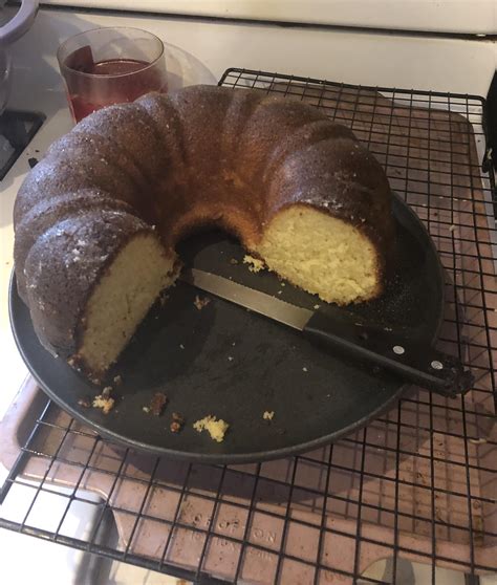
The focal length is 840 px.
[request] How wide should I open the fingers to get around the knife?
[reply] Somewhere near 2.3 cm.
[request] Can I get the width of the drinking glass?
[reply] 8.5 cm
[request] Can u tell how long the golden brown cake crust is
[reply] I make the golden brown cake crust about 23.8 cm.
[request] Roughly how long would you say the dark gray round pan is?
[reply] Maybe 25.9 cm.
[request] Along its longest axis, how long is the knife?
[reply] Approximately 19.6 cm.
